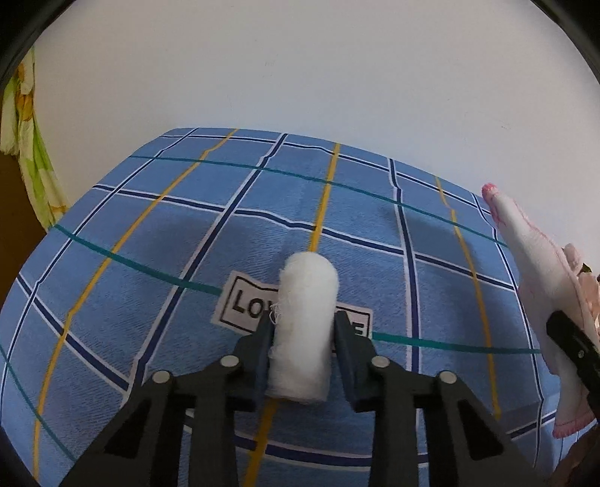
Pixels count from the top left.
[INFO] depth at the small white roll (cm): 11
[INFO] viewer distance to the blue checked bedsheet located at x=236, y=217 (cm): 17
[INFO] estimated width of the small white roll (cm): 3
